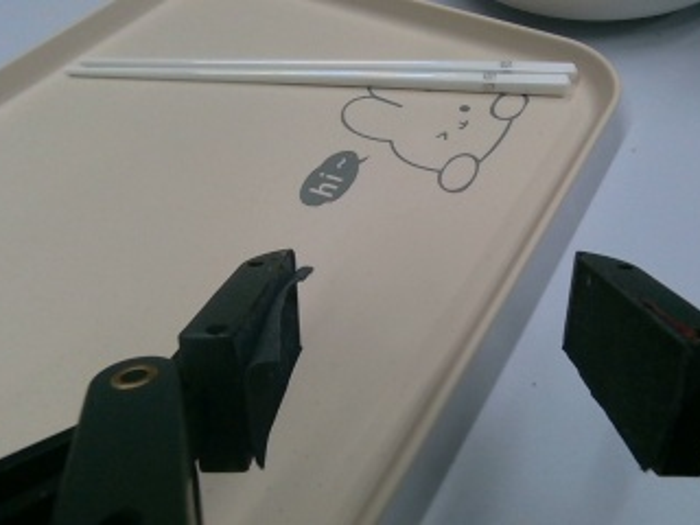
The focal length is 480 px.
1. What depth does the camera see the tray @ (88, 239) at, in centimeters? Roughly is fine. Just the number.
23
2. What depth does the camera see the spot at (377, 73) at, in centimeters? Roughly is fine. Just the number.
27
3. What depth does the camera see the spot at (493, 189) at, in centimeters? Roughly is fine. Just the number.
23
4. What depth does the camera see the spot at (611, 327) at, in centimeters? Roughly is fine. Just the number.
8
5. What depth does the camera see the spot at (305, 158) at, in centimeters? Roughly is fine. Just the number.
25
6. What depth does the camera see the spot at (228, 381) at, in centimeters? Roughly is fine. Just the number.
7
